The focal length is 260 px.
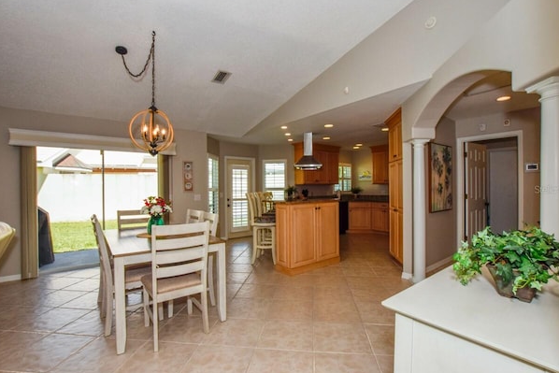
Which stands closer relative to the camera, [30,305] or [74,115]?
[30,305]

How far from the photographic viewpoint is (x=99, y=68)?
3.38m

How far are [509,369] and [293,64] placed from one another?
3.84 metres

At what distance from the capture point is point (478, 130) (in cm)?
429

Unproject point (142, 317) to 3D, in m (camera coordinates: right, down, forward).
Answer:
(-1.40, 1.34, 2.65)

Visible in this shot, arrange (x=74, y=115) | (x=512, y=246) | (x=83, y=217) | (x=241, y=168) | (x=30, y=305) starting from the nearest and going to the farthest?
1. (x=512, y=246)
2. (x=30, y=305)
3. (x=74, y=115)
4. (x=83, y=217)
5. (x=241, y=168)

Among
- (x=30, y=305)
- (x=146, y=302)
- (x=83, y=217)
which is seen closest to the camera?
(x=146, y=302)

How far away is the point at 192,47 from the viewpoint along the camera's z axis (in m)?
3.25

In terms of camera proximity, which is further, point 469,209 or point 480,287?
point 469,209

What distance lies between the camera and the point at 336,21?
10.1 ft

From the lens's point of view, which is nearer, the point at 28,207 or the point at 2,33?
the point at 2,33

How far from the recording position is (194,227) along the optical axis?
2.21m

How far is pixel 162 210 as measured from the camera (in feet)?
9.06

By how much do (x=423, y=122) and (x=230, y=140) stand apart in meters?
4.38

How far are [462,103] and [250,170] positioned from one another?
190 inches

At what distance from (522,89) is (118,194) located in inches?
249

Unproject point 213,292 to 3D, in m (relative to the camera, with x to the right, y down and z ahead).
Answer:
(-0.74, 1.19, 2.91)

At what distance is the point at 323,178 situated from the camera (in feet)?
22.8

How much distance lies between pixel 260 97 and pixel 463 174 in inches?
145

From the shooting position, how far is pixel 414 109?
3197mm

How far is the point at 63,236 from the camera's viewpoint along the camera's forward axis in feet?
18.3

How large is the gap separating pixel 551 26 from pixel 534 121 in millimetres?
3134

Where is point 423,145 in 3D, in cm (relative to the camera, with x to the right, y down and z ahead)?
(188, -53, 340)
